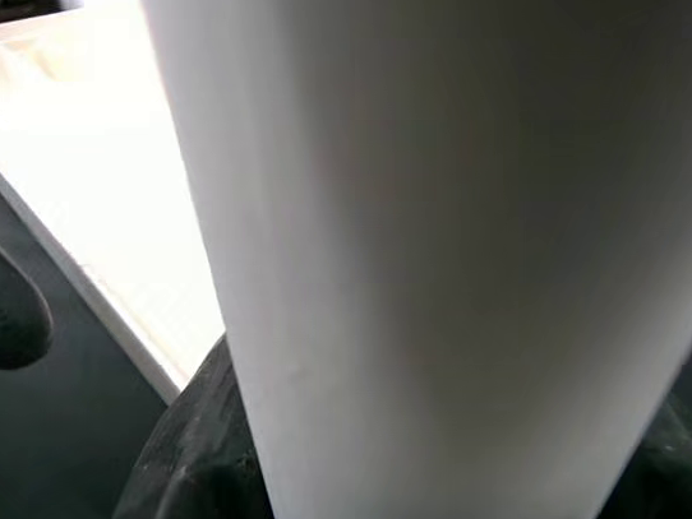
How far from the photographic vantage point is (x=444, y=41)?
43mm

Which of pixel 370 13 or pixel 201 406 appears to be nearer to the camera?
pixel 370 13

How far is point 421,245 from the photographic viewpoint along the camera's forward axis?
0.05m

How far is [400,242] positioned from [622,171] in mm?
21

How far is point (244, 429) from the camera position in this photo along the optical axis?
62 millimetres

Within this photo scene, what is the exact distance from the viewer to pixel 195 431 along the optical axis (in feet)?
0.20

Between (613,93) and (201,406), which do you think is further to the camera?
(201,406)

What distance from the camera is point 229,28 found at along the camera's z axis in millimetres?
48

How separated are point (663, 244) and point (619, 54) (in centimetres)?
2.1

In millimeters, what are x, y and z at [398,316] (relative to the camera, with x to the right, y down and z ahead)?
(6, 6, 55)

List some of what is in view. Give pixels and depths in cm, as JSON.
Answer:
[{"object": "leg", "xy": [446, 237], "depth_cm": 5.0}]

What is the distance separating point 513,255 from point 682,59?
0.02m

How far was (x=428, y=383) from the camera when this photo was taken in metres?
0.06

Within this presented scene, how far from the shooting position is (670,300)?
0.06 m

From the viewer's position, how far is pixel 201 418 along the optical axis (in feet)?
0.20

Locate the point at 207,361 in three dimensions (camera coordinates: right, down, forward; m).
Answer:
(-0.019, 0.014, 0.071)

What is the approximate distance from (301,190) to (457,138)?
0.02 metres
